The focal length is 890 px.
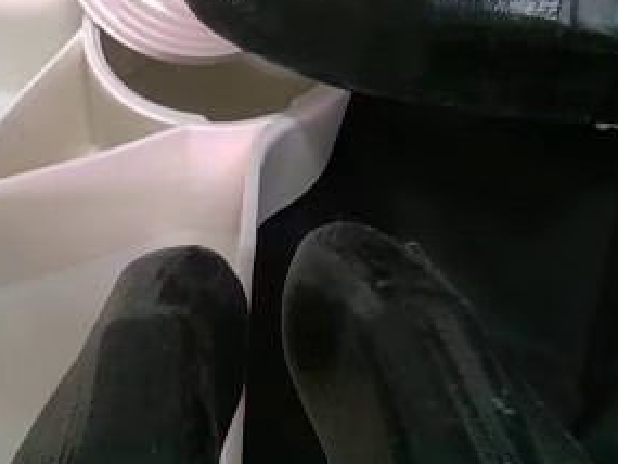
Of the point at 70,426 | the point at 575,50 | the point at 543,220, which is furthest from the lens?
the point at 543,220

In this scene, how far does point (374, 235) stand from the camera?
108 millimetres

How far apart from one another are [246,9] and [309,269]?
0.121 feet

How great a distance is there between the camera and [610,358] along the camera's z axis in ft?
0.545

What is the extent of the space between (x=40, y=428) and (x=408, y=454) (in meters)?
0.029

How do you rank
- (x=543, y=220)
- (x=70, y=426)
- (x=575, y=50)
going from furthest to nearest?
(x=543, y=220)
(x=575, y=50)
(x=70, y=426)

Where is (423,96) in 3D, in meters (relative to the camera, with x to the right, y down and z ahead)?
(0.014, -0.017, 0.113)

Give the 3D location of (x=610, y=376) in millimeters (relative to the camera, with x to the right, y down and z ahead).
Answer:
(53, 25, 164)

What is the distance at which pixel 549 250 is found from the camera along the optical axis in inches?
6.94

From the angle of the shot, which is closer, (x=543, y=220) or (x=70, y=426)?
(x=70, y=426)

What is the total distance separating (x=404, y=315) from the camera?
7.7 centimetres

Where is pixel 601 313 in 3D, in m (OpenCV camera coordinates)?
(0.053, 0.015, 0.171)

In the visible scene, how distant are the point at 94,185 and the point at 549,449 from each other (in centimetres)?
10.5

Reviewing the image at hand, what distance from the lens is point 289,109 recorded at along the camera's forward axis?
0.151 metres

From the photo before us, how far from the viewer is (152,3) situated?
0.131m

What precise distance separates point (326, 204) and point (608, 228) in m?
0.055

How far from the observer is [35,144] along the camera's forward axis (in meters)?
0.164

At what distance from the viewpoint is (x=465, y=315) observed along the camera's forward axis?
0.081 m

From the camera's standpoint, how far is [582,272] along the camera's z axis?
0.573 feet

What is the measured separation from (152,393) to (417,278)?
3.2 centimetres

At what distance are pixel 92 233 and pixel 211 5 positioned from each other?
5.7 centimetres
